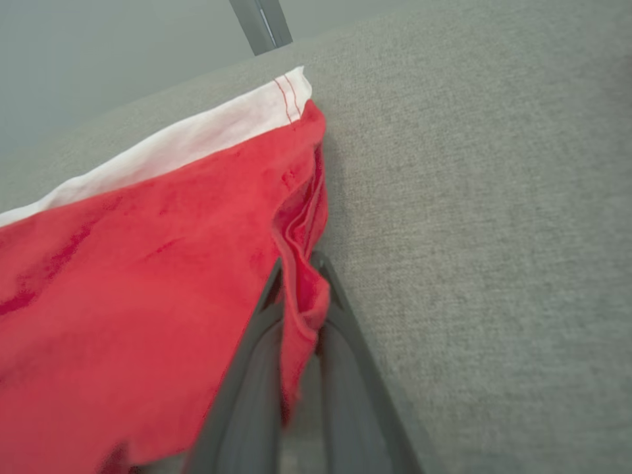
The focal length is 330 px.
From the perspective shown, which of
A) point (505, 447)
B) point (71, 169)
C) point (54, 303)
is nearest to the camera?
point (505, 447)

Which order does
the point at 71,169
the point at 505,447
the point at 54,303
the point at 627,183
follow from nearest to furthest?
the point at 505,447 < the point at 627,183 < the point at 54,303 < the point at 71,169

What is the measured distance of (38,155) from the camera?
0.28 metres

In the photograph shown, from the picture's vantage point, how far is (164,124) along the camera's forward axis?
23.1 cm

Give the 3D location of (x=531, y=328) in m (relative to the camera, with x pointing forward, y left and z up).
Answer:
(0.094, -0.060, -0.026)

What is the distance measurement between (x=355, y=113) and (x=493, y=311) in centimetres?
11.3

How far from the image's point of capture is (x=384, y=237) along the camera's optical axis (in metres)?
0.12

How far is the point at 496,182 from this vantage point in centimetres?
12.2

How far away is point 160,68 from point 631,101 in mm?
632

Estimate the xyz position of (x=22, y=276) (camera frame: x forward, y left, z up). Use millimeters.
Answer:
(152, 151, -21)

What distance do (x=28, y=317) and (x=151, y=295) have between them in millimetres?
69

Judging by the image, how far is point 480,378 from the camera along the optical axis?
91 millimetres

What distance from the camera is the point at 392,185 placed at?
13.4 cm

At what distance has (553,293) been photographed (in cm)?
9.7

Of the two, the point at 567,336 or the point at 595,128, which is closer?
the point at 567,336

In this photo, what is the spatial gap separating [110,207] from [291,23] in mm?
481

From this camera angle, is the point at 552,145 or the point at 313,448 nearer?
the point at 313,448

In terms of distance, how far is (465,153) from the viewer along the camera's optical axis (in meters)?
0.13

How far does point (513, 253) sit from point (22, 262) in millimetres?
224

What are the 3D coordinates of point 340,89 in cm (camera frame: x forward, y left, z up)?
(18.3, -1.4, 8.3)

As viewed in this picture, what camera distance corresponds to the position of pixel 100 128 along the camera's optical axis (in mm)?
267

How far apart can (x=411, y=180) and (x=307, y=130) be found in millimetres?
60
